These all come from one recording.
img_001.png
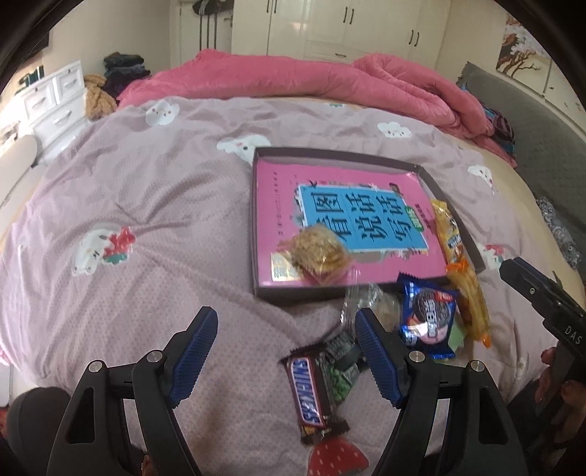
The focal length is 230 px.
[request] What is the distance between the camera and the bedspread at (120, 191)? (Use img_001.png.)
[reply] 10.0 in.
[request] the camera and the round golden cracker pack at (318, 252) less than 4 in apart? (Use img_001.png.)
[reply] No.
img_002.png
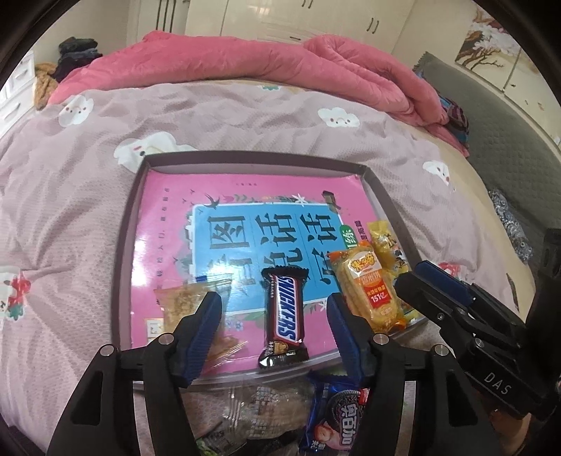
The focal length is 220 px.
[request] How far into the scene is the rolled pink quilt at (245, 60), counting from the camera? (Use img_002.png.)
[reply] 17.7 in.
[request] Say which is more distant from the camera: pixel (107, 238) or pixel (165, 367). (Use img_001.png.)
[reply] Pixel (107, 238).
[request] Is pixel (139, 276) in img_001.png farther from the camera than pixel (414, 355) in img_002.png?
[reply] Yes.
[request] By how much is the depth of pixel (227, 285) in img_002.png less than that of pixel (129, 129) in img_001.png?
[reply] 6.6 in.
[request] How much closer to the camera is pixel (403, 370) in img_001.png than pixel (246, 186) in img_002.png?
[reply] 7.1 in.
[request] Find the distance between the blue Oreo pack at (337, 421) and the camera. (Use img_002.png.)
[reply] 4.0 in.
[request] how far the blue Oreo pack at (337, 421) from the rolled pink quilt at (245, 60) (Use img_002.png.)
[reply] 28.6 in.
